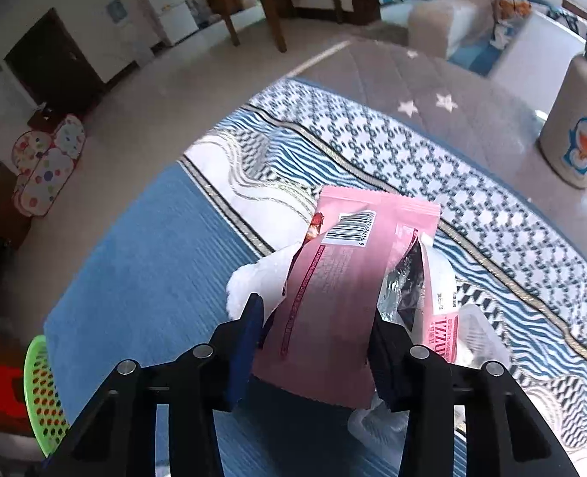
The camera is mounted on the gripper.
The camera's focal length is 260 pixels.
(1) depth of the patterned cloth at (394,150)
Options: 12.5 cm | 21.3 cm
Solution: 21.3 cm
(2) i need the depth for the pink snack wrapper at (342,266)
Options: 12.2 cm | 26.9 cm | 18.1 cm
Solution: 12.2 cm
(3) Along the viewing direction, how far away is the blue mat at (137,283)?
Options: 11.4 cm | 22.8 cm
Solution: 22.8 cm
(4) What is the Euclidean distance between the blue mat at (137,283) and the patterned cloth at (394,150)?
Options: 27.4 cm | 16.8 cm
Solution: 27.4 cm
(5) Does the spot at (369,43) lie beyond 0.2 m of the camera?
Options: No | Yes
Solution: Yes
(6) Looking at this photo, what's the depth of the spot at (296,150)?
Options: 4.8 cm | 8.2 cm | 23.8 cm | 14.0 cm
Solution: 23.8 cm
